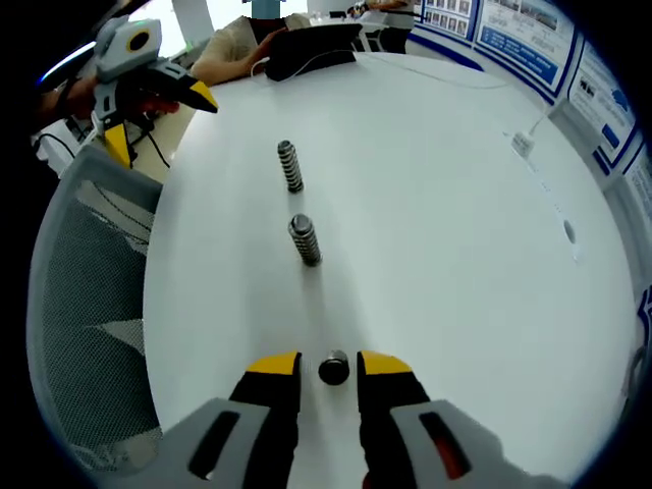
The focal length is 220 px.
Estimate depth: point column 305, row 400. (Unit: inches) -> 5.2
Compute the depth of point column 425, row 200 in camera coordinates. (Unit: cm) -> 19.8
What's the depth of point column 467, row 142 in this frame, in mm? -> 239
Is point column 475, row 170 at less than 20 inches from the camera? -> yes
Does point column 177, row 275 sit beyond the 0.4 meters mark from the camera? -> no
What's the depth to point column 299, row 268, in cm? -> 17.5
